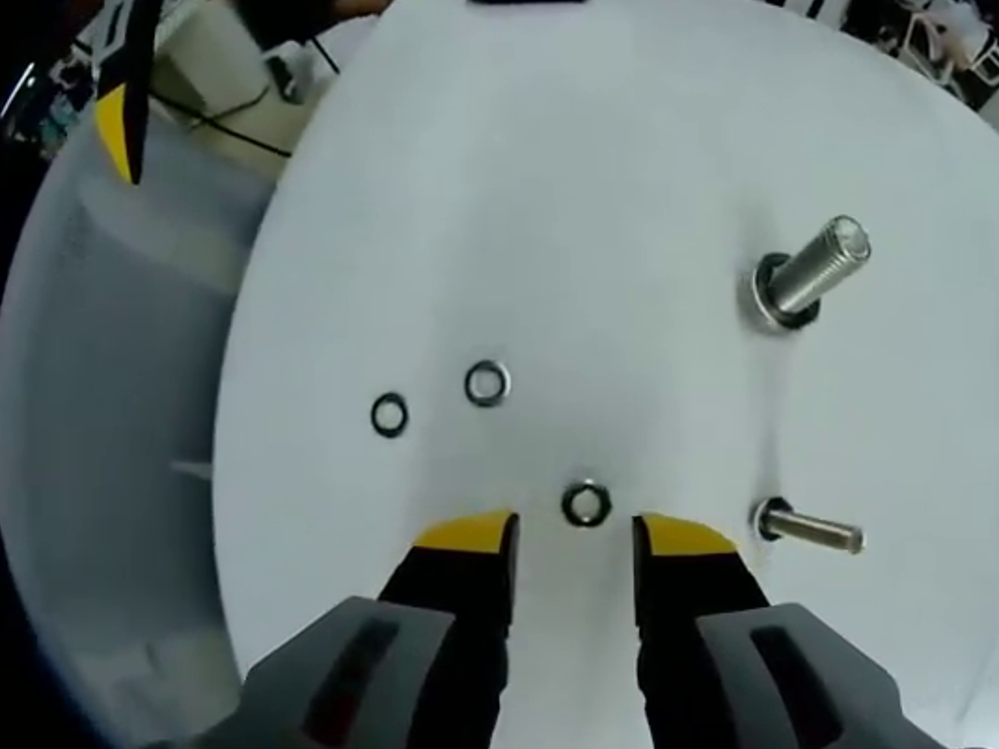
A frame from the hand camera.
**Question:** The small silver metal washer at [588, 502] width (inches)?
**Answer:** 0.7 inches

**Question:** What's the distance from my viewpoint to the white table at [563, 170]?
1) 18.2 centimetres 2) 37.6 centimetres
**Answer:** 1) 18.2 centimetres

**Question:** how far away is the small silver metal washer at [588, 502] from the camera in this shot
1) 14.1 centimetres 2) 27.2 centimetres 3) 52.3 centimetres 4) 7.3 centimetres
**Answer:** 1) 14.1 centimetres

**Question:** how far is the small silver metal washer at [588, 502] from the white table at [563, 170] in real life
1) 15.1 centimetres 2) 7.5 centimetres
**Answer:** 1) 15.1 centimetres

